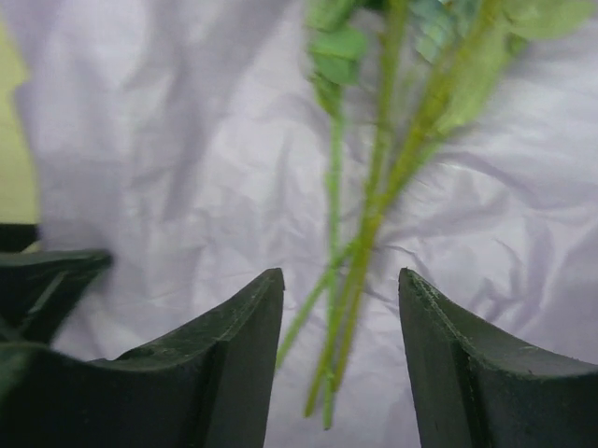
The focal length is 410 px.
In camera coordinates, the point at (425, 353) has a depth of 3.9 inches.
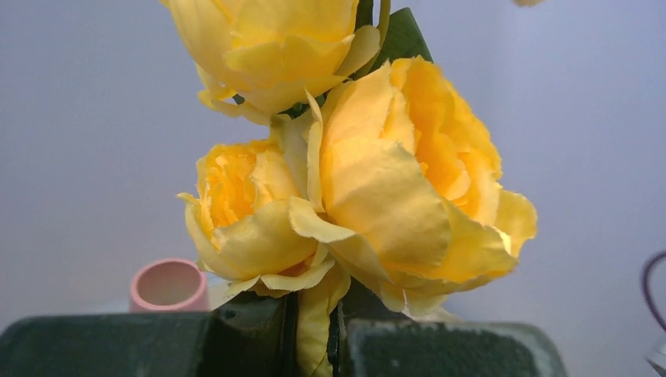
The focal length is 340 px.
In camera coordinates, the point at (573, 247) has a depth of 26.0 inches.
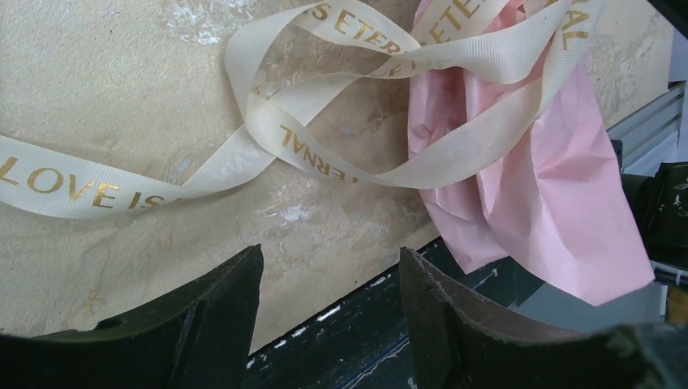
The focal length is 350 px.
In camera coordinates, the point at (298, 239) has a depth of 8.5 inches.
